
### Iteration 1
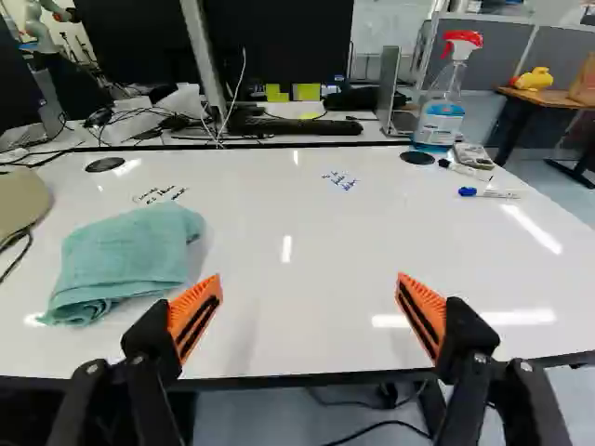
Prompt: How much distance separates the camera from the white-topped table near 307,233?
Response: 14.1 in

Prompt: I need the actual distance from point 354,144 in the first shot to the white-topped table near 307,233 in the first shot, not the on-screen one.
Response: 17.5 in


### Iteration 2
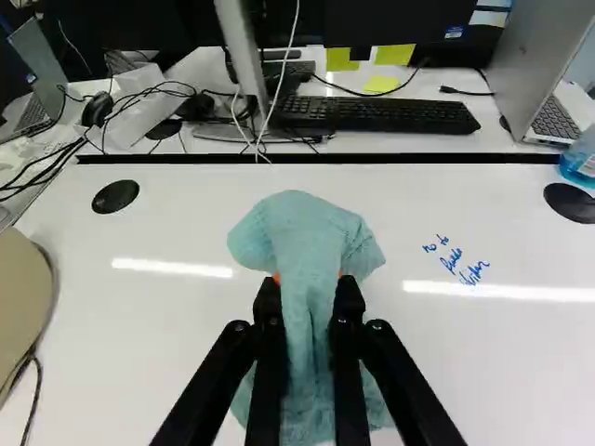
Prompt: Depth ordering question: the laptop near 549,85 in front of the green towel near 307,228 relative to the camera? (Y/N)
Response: N

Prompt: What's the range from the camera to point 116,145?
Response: 19.0 in

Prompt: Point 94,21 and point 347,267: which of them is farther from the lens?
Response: point 94,21

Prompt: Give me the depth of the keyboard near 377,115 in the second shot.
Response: 18.4 in

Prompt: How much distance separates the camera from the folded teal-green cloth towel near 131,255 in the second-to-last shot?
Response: 9.9 in

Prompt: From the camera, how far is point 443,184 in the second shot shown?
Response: 15.5 in

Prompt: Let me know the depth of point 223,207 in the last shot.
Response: 15.4 in

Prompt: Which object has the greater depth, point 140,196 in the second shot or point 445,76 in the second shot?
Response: point 445,76 in the second shot

